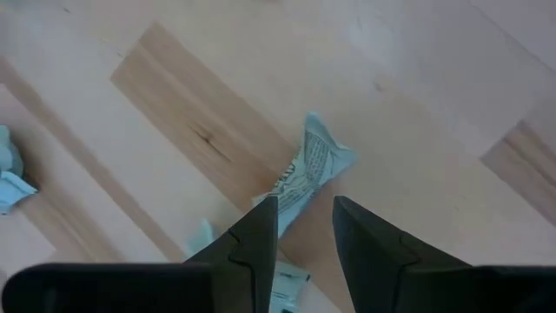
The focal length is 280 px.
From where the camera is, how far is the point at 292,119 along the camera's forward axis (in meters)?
0.130

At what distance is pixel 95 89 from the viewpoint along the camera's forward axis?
0.144m

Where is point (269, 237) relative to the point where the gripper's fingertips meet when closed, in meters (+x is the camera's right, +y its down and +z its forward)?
(-0.013, 0.004, -0.030)

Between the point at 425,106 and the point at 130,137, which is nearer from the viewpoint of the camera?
the point at 425,106

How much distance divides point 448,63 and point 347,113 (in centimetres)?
4.7

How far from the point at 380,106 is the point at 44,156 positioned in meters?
0.173

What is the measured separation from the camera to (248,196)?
0.442 feet

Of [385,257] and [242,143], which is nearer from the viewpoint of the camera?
[385,257]

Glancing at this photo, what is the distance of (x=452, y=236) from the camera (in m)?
0.123

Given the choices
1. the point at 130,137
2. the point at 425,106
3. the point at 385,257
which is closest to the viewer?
the point at 385,257

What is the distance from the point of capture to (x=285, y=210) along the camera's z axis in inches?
4.98

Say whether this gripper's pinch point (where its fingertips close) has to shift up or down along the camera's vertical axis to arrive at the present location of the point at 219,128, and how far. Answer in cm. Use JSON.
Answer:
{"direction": "up", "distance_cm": 3.3}

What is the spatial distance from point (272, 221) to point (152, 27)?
116mm

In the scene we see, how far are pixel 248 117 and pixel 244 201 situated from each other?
0.130 feet

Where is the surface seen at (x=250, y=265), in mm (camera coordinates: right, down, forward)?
(-6, 22, 58)

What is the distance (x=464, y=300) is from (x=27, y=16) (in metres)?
0.214

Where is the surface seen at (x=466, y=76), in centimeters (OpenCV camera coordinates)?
(8.0, -3.5, 11.9)

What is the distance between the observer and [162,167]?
140 millimetres

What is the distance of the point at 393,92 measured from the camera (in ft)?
0.405

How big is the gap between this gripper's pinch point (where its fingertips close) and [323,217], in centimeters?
2.5

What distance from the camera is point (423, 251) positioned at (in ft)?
0.211

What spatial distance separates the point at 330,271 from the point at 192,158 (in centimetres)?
8.5

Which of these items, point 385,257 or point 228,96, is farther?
point 228,96

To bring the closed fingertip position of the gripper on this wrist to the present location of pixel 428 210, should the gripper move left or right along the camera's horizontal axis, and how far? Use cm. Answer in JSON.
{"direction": "right", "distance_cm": 5.5}

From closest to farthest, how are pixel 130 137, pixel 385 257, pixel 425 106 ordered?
1. pixel 385 257
2. pixel 425 106
3. pixel 130 137

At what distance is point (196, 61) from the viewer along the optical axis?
0.135 metres

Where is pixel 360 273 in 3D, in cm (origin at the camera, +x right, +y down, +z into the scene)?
(2.3, 3.3, 8.0)
